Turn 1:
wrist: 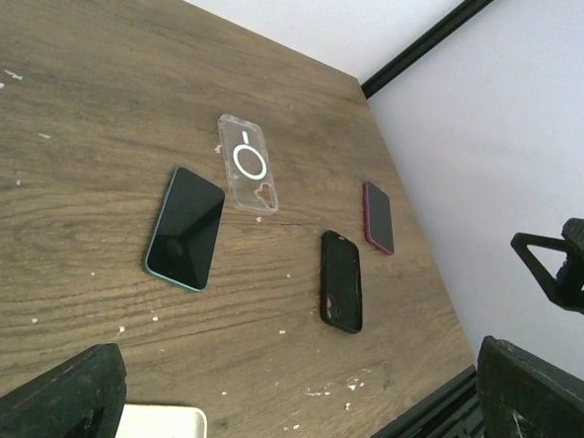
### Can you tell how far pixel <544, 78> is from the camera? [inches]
28.8 inches.

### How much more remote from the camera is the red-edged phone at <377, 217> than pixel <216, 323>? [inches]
12.1 inches.

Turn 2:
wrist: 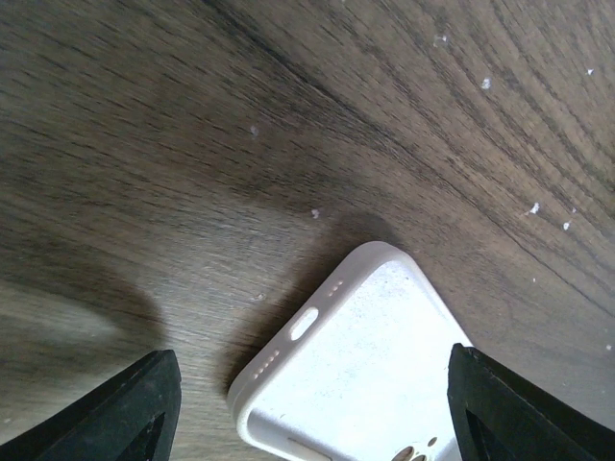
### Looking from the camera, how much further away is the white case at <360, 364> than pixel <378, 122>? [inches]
1.2 inches.

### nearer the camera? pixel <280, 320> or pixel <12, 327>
Pixel <12, 327>.

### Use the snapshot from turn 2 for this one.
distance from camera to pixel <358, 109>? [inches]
4.1 inches.

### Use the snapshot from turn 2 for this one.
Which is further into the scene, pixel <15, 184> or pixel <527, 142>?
Pixel <527, 142>.

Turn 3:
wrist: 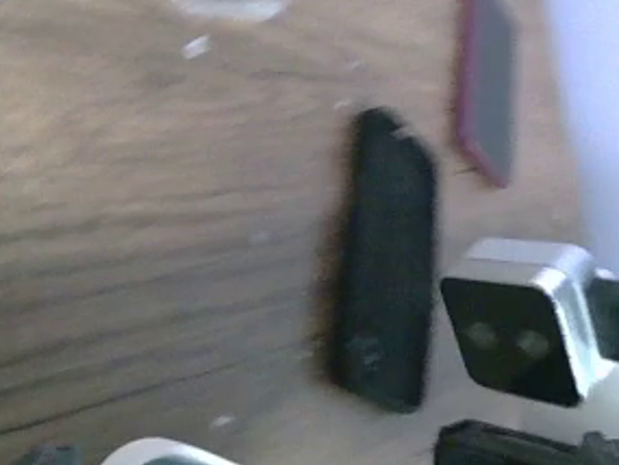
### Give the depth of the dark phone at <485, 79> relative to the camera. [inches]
22.7 inches.

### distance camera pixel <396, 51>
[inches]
19.5 inches.

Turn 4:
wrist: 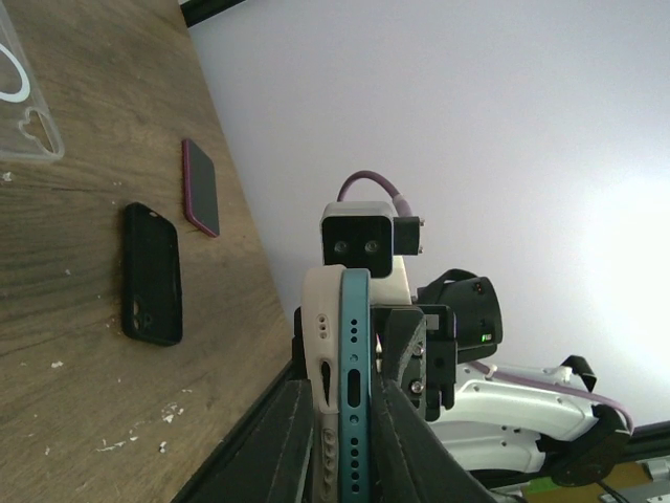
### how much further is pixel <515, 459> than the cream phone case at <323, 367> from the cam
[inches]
13.7 inches.

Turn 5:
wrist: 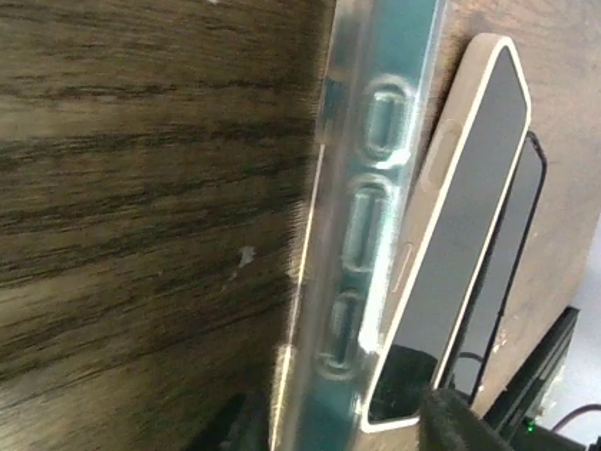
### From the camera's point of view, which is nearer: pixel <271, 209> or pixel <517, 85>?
Pixel <271, 209>.

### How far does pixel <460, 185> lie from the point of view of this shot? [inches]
8.0 inches.

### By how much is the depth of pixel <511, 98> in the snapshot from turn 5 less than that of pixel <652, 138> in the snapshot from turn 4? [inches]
18.0 inches.

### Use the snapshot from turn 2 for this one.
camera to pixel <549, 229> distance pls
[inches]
6.9 inches.

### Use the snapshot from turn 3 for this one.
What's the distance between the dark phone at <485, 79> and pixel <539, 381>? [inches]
14.7 inches.

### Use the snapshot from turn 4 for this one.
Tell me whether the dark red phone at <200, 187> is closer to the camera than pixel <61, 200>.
No.

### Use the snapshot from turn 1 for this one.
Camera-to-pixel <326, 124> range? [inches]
30.1 inches.

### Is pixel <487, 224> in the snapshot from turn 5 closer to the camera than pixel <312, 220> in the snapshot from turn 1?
Yes.

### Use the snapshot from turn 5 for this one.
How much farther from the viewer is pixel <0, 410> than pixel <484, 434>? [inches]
0.8 inches.

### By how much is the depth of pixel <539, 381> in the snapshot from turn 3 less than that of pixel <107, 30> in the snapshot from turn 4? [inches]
10.6 inches.

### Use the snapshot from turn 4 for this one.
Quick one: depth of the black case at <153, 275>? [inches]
17.3 inches.

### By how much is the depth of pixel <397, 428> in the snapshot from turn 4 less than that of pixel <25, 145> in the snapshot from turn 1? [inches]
11.5 inches.

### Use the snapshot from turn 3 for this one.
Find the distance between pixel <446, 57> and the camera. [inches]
21.7 inches.

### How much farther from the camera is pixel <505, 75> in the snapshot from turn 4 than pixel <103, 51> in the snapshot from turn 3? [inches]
15.8 inches.

